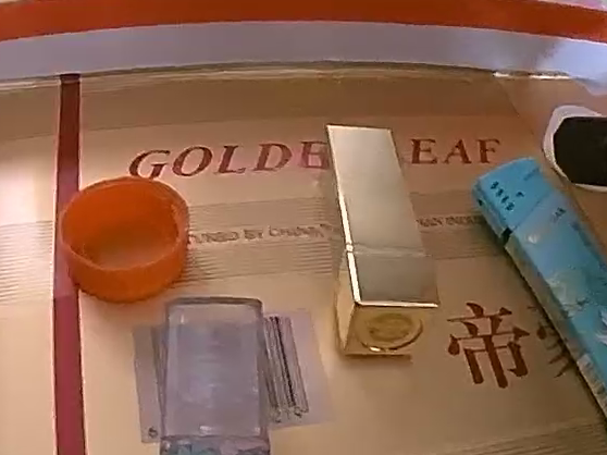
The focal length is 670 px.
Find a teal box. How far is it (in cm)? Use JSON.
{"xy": [582, 299], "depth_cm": 14.6}
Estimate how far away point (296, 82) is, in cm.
20.5
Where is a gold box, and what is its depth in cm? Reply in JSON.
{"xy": [378, 256], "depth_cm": 13.9}
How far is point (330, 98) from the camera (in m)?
0.201
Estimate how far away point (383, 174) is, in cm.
15.6
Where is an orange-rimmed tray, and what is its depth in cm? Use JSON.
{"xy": [316, 5], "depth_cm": 19.0}
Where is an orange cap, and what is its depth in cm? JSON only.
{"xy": [122, 256], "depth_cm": 15.9}
